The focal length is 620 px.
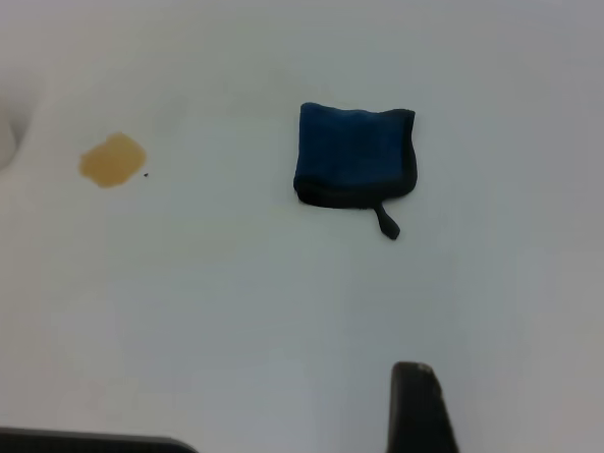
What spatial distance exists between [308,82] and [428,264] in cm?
24.9

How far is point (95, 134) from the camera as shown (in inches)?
24.56

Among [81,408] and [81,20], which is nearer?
[81,408]

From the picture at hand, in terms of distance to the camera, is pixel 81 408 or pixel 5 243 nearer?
pixel 81 408

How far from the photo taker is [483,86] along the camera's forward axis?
2.115ft

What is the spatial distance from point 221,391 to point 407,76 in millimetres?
382

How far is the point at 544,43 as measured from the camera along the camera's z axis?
68.0 cm

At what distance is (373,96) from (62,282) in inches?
13.81

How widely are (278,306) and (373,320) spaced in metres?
0.078

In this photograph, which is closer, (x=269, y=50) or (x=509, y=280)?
(x=509, y=280)

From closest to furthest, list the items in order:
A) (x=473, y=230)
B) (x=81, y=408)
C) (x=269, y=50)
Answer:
(x=81, y=408), (x=473, y=230), (x=269, y=50)

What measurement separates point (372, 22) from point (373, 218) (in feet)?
0.895

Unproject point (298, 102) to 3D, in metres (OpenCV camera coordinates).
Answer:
(-0.003, -0.128, 0.641)

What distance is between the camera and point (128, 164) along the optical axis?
600 mm

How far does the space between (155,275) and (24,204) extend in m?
0.154

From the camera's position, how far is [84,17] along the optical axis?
2.397 ft

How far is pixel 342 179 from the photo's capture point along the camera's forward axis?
1.859ft

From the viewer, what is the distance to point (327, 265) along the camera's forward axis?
527mm

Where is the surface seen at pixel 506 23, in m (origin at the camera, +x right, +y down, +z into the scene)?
(0.227, -0.226, 0.701)

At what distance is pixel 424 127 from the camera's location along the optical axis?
0.614 m

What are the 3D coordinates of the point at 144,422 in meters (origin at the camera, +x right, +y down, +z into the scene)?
(-0.116, 0.145, 0.457)

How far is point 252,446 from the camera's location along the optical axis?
44.3 centimetres

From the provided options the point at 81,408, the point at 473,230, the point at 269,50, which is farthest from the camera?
the point at 269,50
